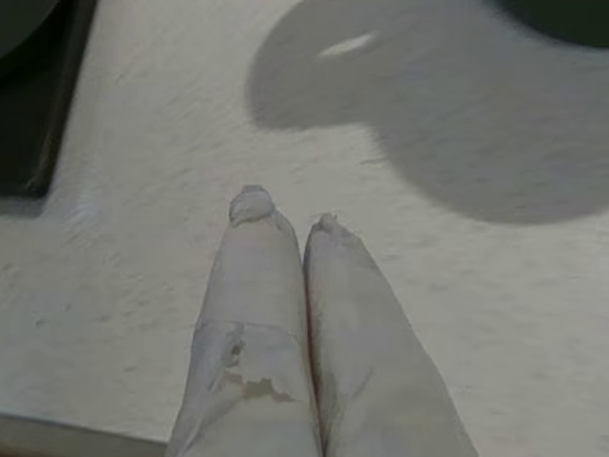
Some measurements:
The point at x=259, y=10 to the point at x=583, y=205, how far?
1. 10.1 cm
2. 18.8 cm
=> 2
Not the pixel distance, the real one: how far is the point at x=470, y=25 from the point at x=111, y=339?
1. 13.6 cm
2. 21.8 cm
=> 2
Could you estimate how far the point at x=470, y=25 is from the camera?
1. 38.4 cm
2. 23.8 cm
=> 1
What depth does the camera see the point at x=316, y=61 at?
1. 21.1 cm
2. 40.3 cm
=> 2
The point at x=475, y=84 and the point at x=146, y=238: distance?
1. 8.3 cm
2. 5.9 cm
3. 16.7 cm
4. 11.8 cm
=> 3
